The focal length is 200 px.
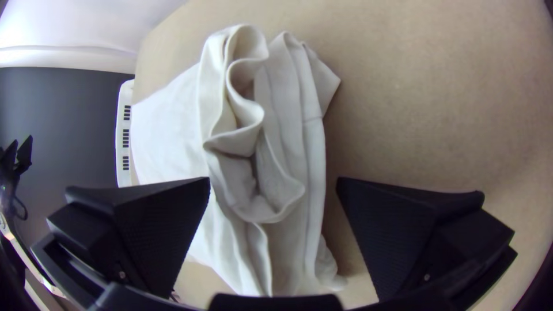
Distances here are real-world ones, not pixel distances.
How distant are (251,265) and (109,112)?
1629 mm

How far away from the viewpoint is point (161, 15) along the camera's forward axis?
0.43 m

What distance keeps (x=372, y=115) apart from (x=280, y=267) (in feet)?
0.36

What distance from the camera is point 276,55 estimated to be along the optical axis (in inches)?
3.97

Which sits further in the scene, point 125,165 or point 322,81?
point 125,165

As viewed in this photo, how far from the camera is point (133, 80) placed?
0.58 meters

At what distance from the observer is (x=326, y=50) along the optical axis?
0.443 feet

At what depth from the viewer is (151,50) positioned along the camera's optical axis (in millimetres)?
404

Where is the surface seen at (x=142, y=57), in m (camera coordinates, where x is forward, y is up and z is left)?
(0.462, 0.223, 0.403)

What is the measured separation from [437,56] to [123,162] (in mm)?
1200

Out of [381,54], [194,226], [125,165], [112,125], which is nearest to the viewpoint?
[194,226]

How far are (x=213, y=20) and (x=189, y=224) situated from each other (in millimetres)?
247

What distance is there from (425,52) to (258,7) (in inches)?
6.38

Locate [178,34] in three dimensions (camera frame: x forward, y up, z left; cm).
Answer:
(29.4, 17.6, 17.7)

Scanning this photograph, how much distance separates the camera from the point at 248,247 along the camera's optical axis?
95 millimetres

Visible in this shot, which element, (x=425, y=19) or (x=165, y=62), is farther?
(x=165, y=62)

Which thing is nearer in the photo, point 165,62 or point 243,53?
point 243,53

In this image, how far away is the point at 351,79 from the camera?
125mm

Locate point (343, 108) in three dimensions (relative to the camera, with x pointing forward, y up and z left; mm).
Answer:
(128, 16, -45)

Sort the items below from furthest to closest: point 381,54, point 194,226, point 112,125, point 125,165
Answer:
1. point 112,125
2. point 125,165
3. point 381,54
4. point 194,226

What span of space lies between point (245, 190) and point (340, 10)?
14.2 centimetres

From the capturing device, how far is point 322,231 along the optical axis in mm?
136

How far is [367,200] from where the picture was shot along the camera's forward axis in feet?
0.25
